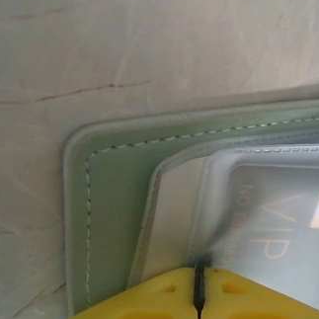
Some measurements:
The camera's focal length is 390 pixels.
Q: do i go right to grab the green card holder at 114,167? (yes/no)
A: no
